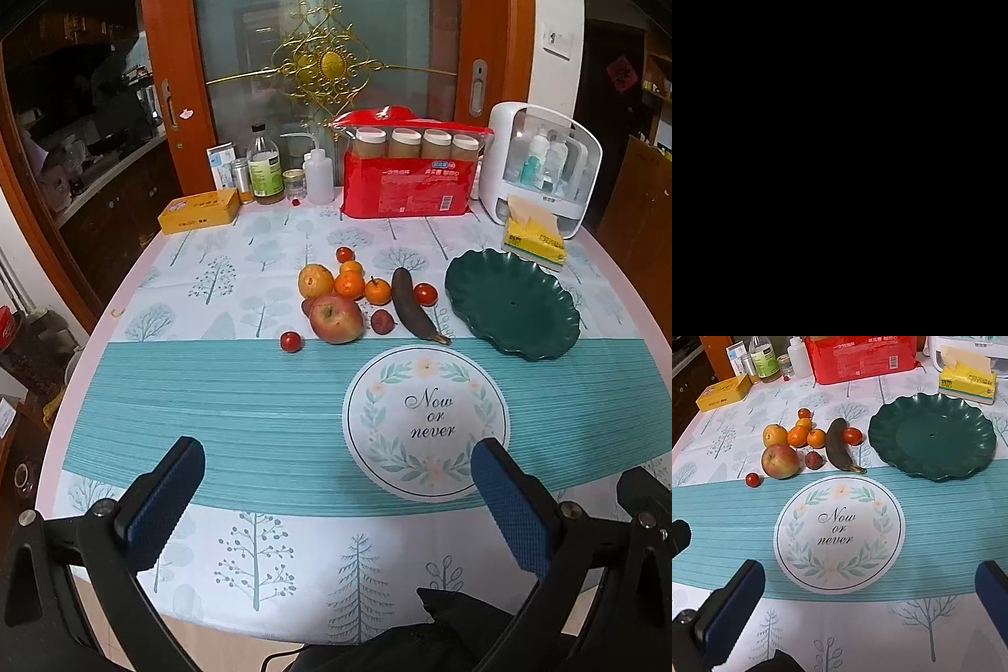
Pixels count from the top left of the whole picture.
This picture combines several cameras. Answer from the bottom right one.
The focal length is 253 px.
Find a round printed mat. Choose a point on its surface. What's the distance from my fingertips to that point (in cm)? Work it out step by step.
Where the fingertips would meet: at (872, 558), depth: about 12.9 cm
Round printed mat: at (839, 535), depth: about 36.8 cm
Ahead = object depth - fingertip depth = 36.8 - 12.9 = 23.9 cm
Right of the fingertips: about -4.6 cm
Down from the fingertips: about 3.3 cm
Distance = sqrt(ahead^2 + right^2 + down^2) = sqrt(23.9^2 + (-4.6)^2 + 3.3^2) = 24.6 cm
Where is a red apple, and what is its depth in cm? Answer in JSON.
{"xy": [780, 460], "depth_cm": 41.2}
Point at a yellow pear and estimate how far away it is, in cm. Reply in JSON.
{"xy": [774, 434], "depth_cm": 47.2}
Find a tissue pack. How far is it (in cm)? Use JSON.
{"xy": [969, 382], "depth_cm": 50.8}
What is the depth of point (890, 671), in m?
0.24
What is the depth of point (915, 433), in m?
0.48
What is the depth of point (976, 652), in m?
0.24
